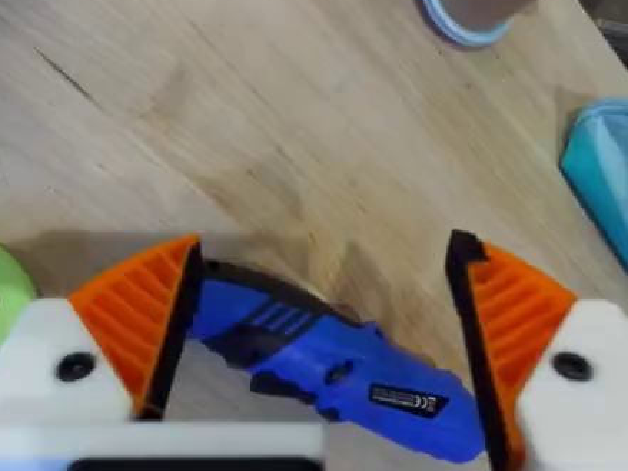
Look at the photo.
What's the front-to-back distance from the surface at (7, 110) to the surface at (251, 89), relative to the camera? Answer in centimetres.
approx. 5.1 cm
What's the length of the vector from the surface at (515, 37) to the screwdriver seen at (344, 377)? Answer in centimetres.
approx. 28.0 cm
Give me the range from the camera to the screwdriver seen at (344, 377). Answer in centimetres.
approx. 24.2 cm
What's the distance to the surface at (239, 198) from the camera position? Answer in centimetres.
approx. 28.1 cm
